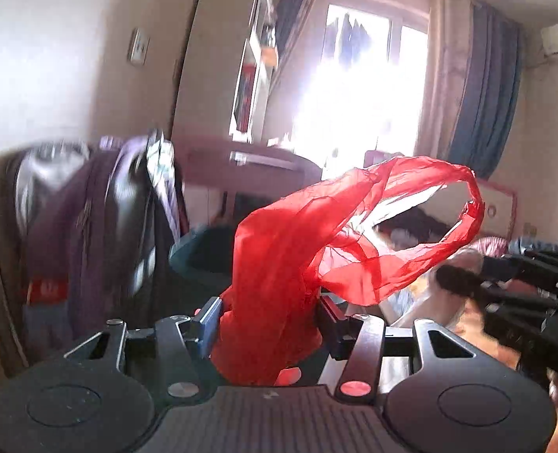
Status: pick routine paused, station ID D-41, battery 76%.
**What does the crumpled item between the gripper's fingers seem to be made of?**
It seems to be made of thin, flexible plastic.

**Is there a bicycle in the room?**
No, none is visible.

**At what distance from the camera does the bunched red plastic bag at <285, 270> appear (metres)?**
0.115 m

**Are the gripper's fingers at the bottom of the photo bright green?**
No, they're black.

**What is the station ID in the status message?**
D-41

